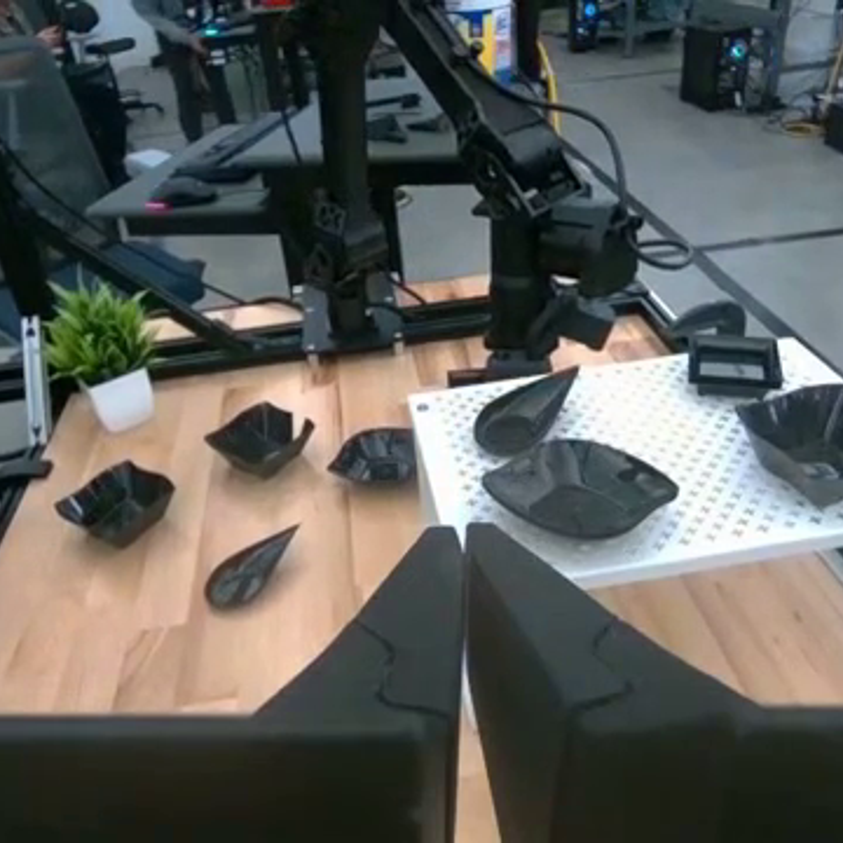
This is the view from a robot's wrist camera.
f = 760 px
Need to know how long the glossy black plate seen at column 577, row 488 is before moving on. Answer: I'd put the glossy black plate seen at column 577, row 488 at 109 mm.
